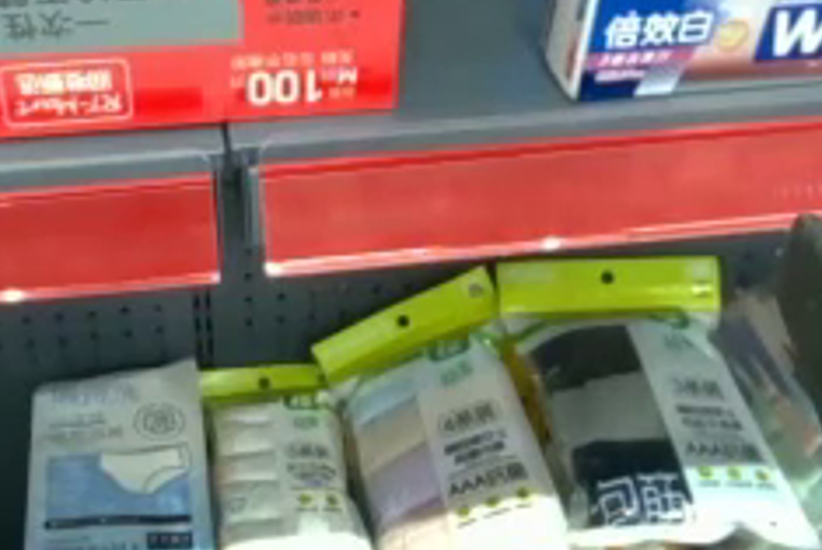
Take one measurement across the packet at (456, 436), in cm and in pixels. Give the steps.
Real span ≈ 11.8 cm
Edge pixels: (361, 466), (522, 416)
Span in pixels = √((522 - 361)² + (466 - 416)²) = 169 px
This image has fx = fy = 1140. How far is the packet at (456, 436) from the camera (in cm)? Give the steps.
Depth = focal length · real span / span in pixels = 1140 · 11.8 / 169 = 79.6 cm
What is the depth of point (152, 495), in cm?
77.8
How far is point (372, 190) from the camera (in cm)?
42.5
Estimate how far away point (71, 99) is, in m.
0.414
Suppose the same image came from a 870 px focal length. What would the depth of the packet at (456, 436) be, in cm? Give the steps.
Depth = focal length · real span / span in pixels = 870 · 11.8 / 169 = 60.7 cm
